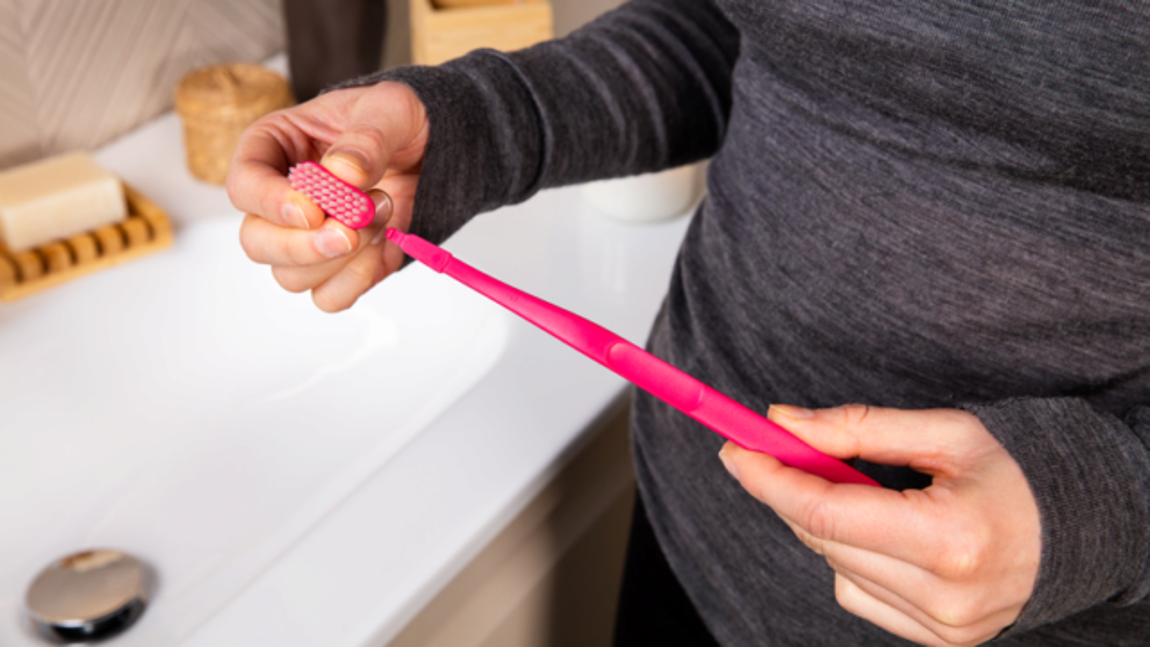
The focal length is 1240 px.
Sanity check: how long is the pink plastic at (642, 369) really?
It's about 150 mm long.
